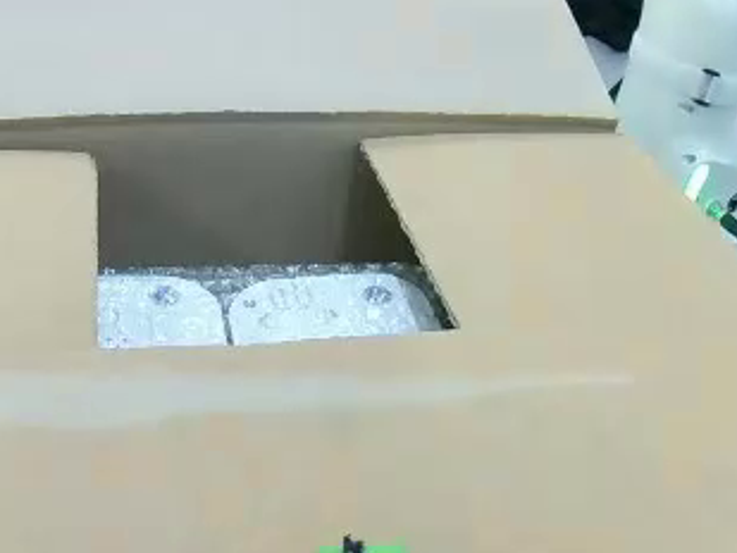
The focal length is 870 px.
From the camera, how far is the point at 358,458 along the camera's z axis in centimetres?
18.1

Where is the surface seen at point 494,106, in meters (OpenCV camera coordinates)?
(0.053, -0.071, 0.351)

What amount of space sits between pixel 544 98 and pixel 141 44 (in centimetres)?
16.8

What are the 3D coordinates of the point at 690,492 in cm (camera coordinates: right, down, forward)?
(7.6, 4.9, 18.8)

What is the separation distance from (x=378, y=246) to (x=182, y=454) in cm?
19.9

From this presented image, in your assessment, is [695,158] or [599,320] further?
[695,158]

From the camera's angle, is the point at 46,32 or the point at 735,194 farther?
the point at 735,194

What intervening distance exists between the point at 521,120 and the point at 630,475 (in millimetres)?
196

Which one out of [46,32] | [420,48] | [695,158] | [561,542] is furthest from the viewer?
[695,158]

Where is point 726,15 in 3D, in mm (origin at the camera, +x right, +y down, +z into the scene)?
(301, -220, 661)

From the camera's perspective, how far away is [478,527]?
6.75 inches

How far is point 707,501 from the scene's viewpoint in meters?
0.18

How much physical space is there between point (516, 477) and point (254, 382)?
6.2 centimetres

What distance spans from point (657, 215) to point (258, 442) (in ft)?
0.65

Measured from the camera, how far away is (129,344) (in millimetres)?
254

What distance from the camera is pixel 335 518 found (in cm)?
16.5

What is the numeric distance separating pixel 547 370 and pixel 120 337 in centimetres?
12.7

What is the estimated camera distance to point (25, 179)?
0.28 metres

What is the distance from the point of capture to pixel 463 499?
0.584ft

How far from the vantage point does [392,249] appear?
35.4cm

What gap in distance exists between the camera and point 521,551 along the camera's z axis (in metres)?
0.17

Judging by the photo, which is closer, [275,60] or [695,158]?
[275,60]

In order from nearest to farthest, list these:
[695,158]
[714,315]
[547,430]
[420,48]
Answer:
[547,430] < [714,315] < [420,48] < [695,158]
